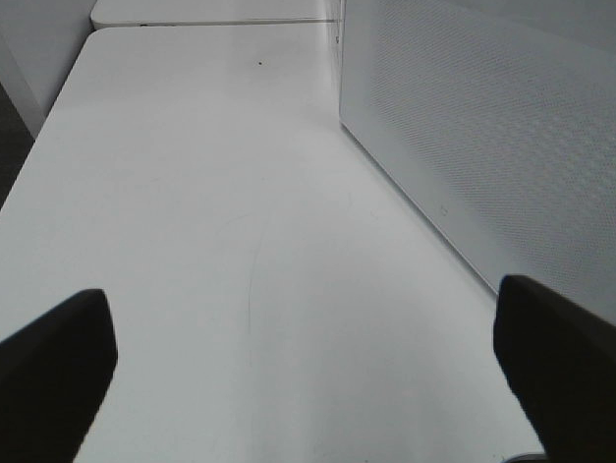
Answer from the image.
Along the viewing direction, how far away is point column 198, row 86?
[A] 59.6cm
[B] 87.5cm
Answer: A
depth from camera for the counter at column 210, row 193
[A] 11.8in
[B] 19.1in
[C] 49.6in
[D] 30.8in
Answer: B
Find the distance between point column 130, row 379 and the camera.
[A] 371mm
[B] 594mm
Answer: A
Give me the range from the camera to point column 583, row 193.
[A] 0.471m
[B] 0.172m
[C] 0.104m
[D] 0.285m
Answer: D
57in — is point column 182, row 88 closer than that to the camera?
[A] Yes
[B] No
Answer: A
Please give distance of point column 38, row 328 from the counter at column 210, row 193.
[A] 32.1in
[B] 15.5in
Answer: B
